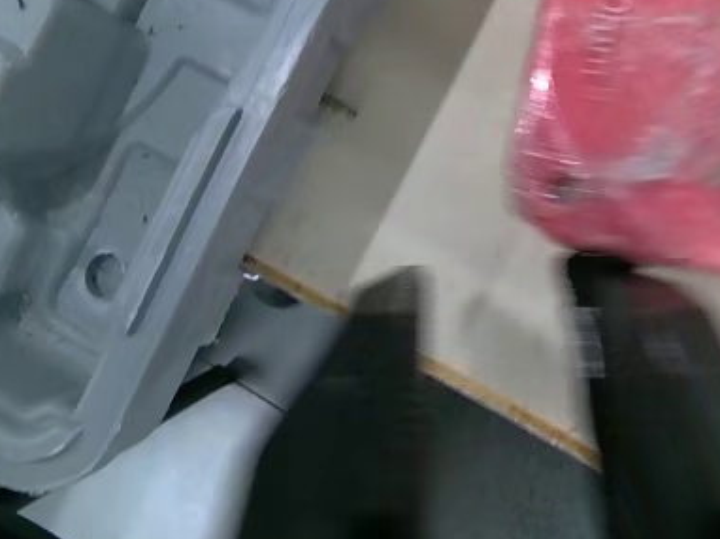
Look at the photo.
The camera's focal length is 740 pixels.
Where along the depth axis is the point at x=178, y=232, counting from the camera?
about 10 centimeters
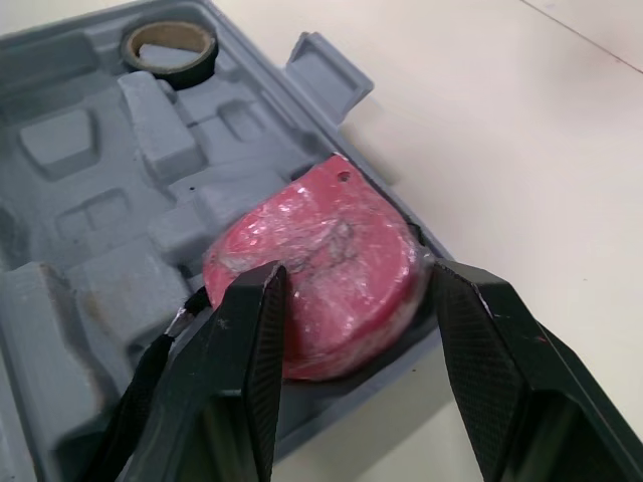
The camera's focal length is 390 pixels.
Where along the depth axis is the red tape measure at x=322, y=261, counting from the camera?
about 10 centimeters
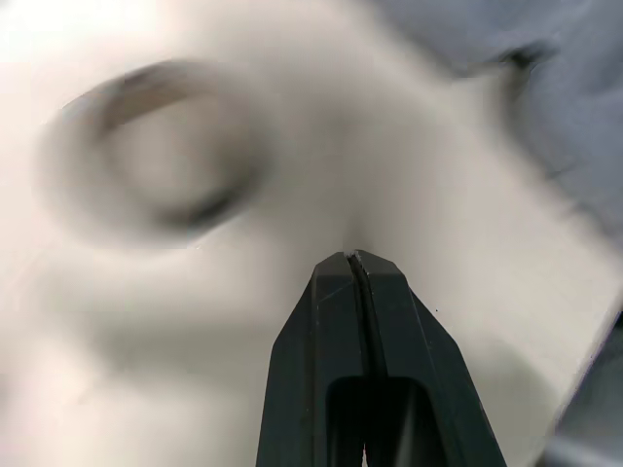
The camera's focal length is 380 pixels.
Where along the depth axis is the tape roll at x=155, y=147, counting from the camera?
about 10 centimeters
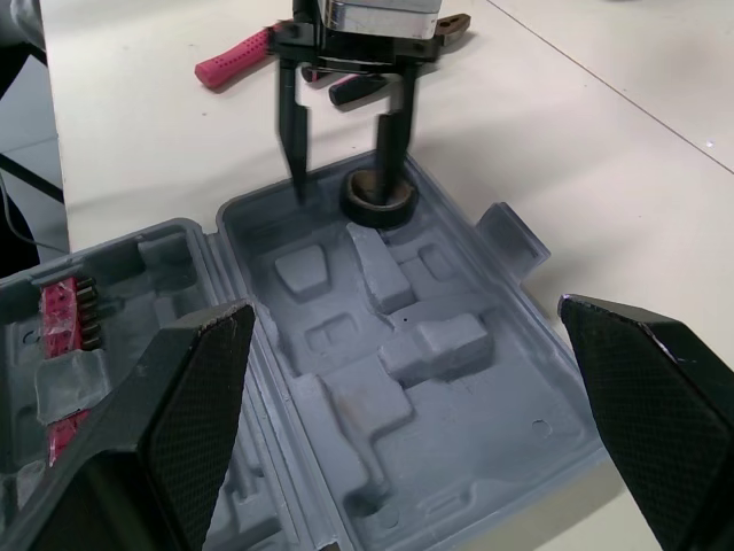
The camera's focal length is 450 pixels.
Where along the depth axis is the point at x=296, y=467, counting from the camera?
about 17 centimeters
